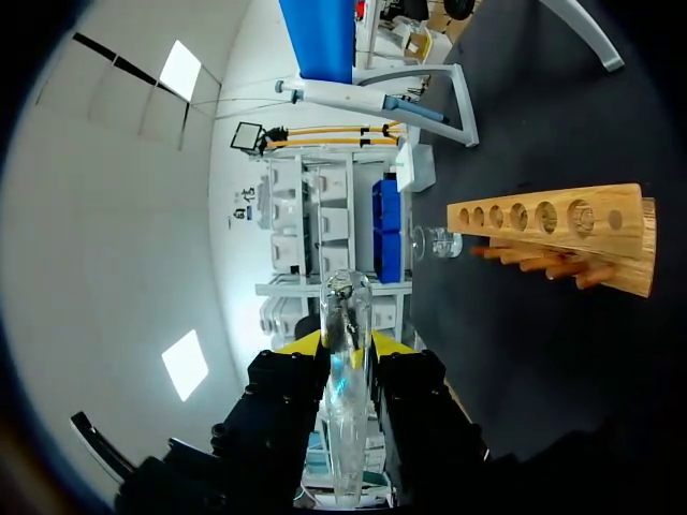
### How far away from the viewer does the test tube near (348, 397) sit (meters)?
0.113 meters

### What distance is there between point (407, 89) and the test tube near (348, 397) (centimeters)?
293.6 centimeters

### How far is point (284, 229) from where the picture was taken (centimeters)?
191.9 centimeters

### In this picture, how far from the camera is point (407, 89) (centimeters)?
213.2 centimeters

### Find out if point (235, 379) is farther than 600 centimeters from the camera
nope

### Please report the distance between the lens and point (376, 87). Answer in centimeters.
213.6 centimeters

